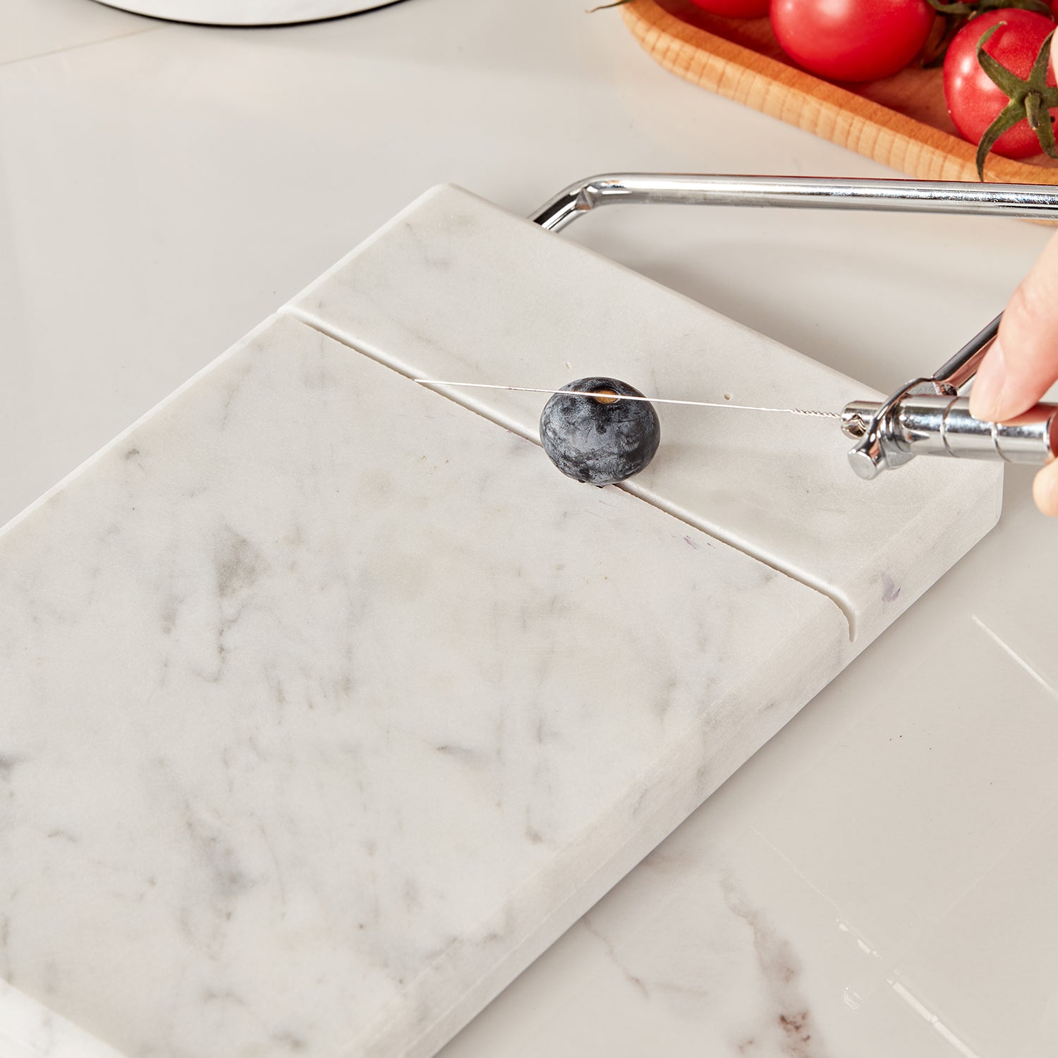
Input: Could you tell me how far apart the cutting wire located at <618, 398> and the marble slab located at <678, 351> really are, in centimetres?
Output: 3.5 centimeters
